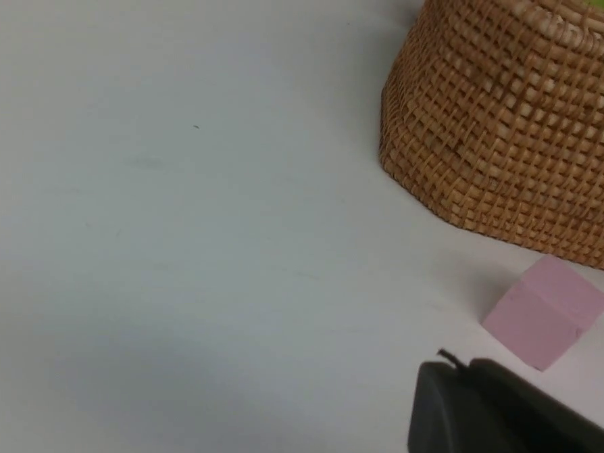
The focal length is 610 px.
<question>Ignore everything else; how wide is the pink cube? Measure in mm. Number only.</question>
<answer>49</answer>
<question>how far is it the pink cube located at (x=551, y=305) to the basket located at (x=515, y=140)
Measure in mm. Number only.</question>
<answer>90</answer>
<question>i need the depth for the basket
Measure in mm. Number only.</question>
<answer>316</answer>
